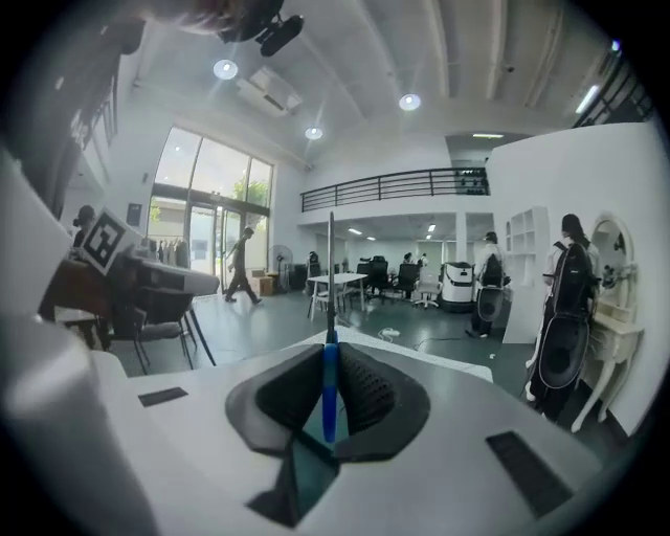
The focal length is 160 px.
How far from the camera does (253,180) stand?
4.361 metres

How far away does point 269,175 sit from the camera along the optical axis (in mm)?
4826

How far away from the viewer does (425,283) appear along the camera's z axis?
10.845ft

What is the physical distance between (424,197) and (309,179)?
13.550 feet

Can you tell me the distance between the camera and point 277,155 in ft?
15.279

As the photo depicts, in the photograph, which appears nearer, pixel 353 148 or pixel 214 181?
pixel 214 181

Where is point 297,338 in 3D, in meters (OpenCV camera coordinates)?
(-0.487, 1.034, 2.051)

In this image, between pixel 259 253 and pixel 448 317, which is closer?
pixel 448 317

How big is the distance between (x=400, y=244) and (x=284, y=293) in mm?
6206

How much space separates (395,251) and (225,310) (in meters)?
7.639

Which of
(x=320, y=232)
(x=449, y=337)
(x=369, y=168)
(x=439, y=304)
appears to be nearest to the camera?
(x=449, y=337)

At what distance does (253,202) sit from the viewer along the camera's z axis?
14.696 ft

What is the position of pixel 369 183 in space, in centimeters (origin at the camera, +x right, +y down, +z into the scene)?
(109.2, -244.4, 441.9)

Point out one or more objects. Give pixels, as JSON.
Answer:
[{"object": "blue-handled scissors", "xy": [330, 383]}]

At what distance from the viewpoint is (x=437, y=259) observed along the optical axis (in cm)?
692.8

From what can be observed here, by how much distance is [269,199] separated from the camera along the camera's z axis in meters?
4.917

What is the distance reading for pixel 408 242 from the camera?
753.9cm

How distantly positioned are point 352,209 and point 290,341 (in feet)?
13.153
